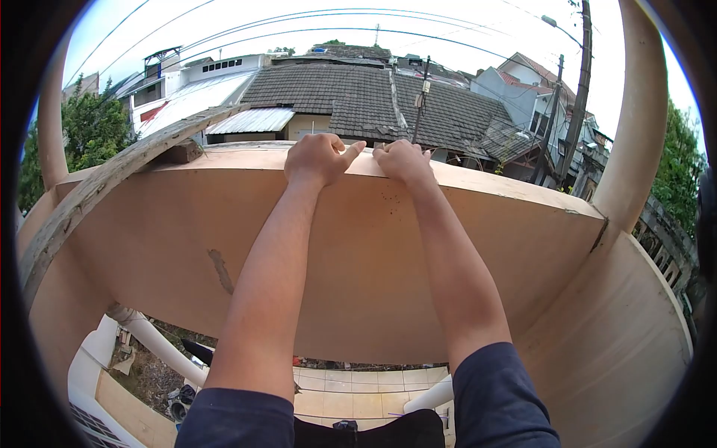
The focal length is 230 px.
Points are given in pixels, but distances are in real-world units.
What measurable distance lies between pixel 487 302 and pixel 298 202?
11.02 inches

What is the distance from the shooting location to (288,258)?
0.242m

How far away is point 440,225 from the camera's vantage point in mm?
312

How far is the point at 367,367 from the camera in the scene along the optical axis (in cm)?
334.2

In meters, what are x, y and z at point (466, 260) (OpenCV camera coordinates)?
(0.133, 0.048, 0.280)

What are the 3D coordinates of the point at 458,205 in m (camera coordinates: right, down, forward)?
(0.189, -0.040, 0.441)

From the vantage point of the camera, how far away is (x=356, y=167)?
403 mm

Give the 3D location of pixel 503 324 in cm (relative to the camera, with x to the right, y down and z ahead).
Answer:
(17.8, 13.0, 23.7)

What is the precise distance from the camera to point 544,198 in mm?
469

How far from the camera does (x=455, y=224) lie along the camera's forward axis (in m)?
0.313

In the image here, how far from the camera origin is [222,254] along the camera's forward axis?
1.670ft

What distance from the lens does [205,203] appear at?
1.389 ft

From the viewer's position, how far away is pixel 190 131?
43.1cm
